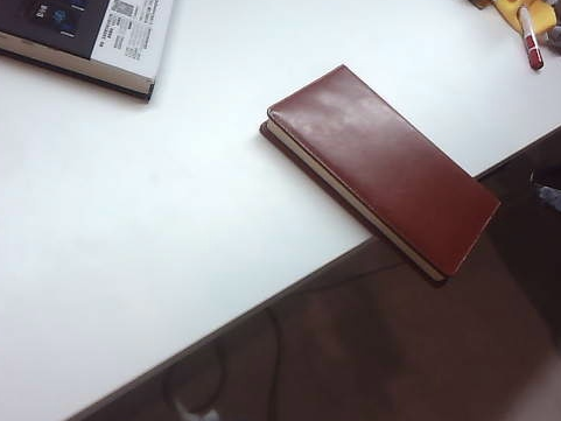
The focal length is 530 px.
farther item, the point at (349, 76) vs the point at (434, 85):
The point at (434, 85).
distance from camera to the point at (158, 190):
40.4 centimeters.
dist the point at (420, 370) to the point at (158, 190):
114.7 centimeters.
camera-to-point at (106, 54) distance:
43.1 centimeters.
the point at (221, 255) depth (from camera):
39.2 centimeters.
